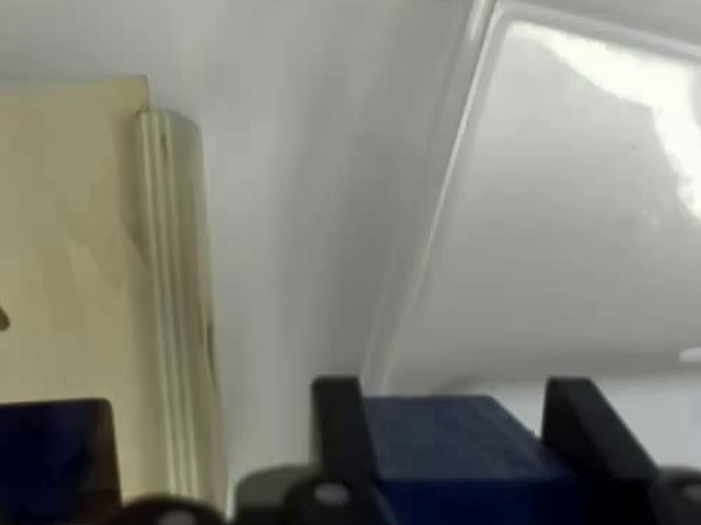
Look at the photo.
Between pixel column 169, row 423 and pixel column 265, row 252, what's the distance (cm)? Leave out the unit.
14.2
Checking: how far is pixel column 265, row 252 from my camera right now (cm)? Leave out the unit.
39.1
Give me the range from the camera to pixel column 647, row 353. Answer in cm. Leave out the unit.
41.3
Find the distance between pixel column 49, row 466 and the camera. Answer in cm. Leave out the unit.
26.1
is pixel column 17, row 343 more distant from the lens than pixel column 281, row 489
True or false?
true
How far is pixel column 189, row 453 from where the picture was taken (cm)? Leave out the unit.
25.9
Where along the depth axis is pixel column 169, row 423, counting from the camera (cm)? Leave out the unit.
25.7
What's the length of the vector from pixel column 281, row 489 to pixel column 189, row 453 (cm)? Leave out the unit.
12.8
